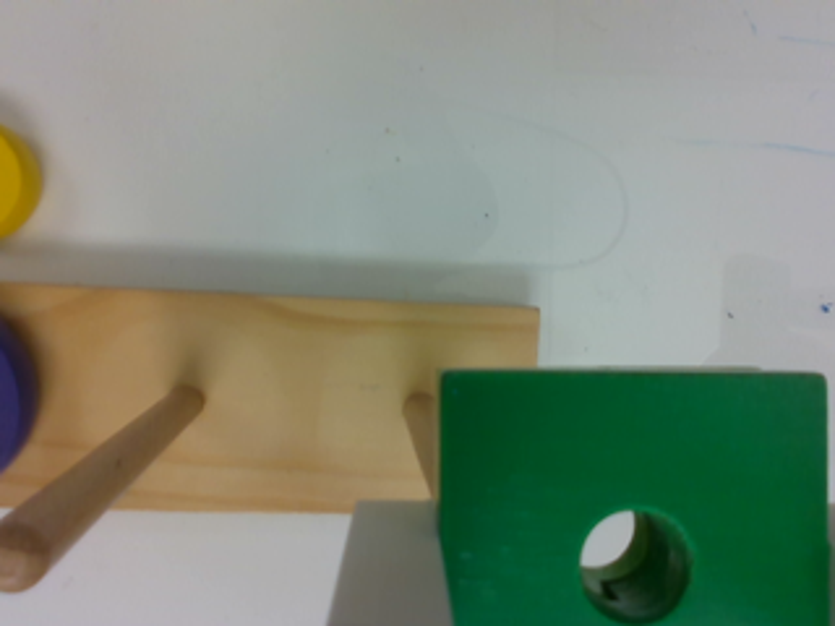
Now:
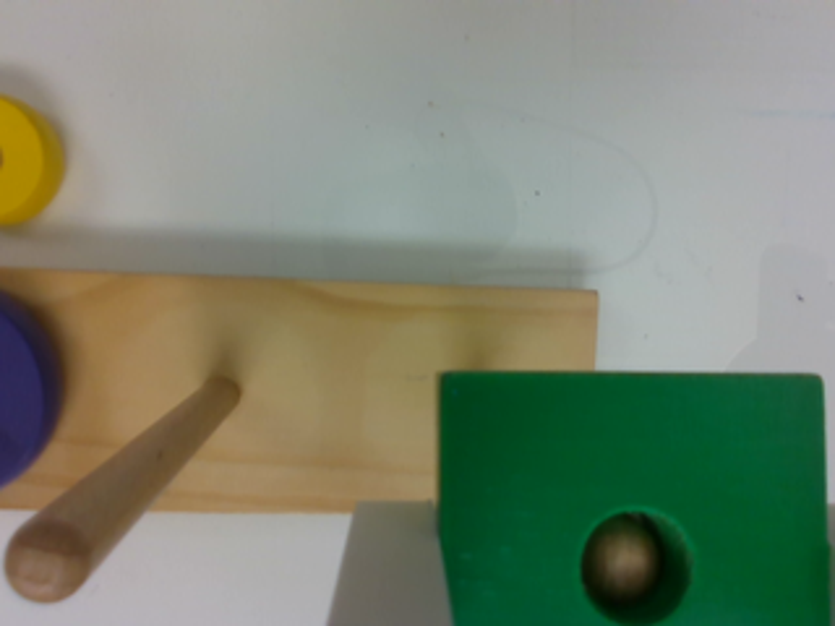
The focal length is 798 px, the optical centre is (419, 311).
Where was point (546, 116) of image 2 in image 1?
[495, 143]
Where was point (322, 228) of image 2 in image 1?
[284, 246]
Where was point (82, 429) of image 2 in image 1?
[55, 433]
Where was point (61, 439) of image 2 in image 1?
[36, 442]
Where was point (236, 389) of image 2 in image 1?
[200, 397]
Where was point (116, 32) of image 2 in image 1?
[91, 60]
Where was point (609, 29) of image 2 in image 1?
[554, 64]
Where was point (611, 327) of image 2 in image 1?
[554, 341]
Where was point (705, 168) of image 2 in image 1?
[643, 194]
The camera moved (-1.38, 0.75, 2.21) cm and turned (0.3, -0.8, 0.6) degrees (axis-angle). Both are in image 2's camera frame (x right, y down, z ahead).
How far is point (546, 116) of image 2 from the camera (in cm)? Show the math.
Same point in image 1: (495, 143)
Lens distortion: small
With the camera's turn undone = (495, 143) rotated by (-0.3, 0.8, -0.6) degrees = (504, 146)
Parallax in x = 504 - 546 = -42 px
Pixels from centre = 504 - 419 = 85 px
Depth = (focal length × move right - pixels from centre × move ahead) / parallax = (798 × (-1.38) - 85 × 2.21) / (-42) = (-1101.24 - 187.85) / (-42) = -1289.09 / (-42) = 30.7 cm
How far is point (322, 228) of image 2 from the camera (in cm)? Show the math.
Same point in image 1: (284, 246)
Lens distortion: small
With the camera's turn undone = (284, 246) rotated by (-0.3, 0.8, -0.6) degrees = (295, 252)
Parallax in x = 295 - 322 = -27 px
Pixels from centre = 295 - 419 = -124 px
Depth = (focal length × move right - pixels from centre × move ahead) / parallax = (798 × (-1.38) - (-124) × 2.21) / (-27) = (-1101.24 - (-274.04)) / (-27) = -827.2 / (-27) = 30.6 cm
